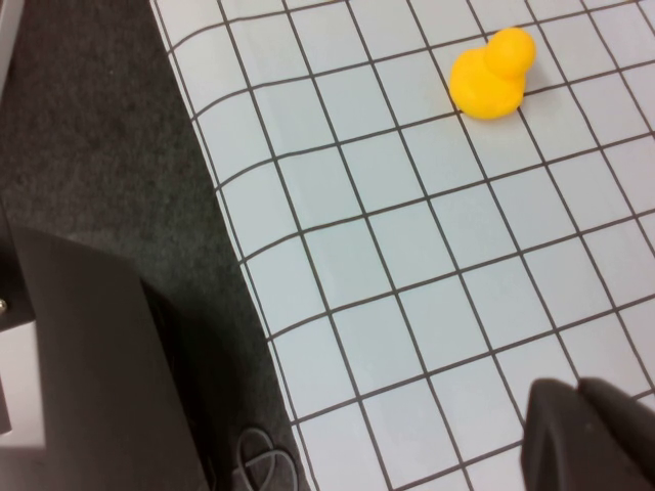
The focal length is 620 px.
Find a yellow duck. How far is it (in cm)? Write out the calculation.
Location: (493, 76)
Edges: (455, 61), (525, 81)
Size in the image = √((525 - 455)² + (81 - 61)²) = 73 px
Physical size ≈ 4.4 cm
Distance = focal length · physical size / size in the image = 620 · 4.4 / 73 = 37.4 cm
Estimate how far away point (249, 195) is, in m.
0.36
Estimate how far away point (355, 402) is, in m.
0.34
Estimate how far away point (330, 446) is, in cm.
32.8
